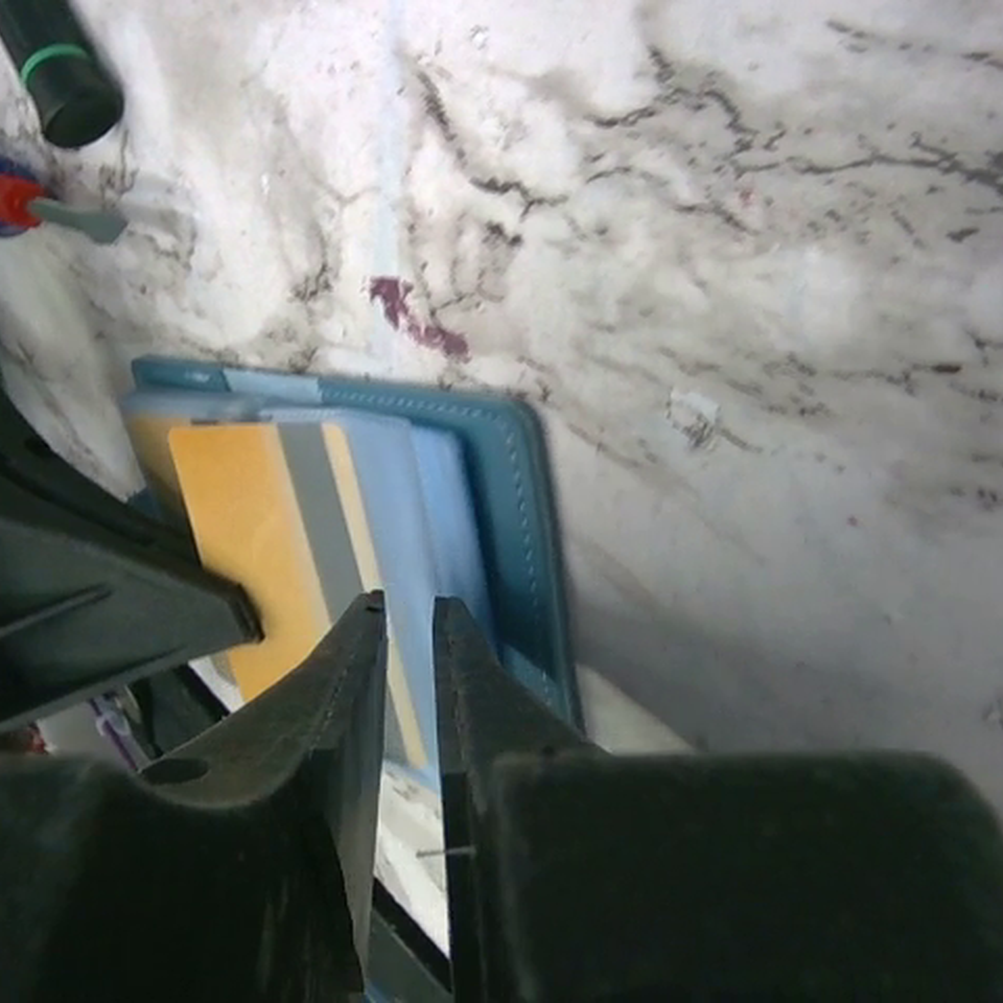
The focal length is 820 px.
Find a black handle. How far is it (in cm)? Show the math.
Location: (76, 99)
Edge pixels: (22, 78), (91, 47)
Span in pixels = √((91 − 22)² + (78 − 47)²) = 76 px
True span ≈ 1.7 cm
Depth = focal length × true span / span in pixels = 820 × 1.7 / 76 = 18.3 cm
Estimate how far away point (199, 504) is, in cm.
19.6
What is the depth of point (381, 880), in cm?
27.5
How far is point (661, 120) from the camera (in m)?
0.09
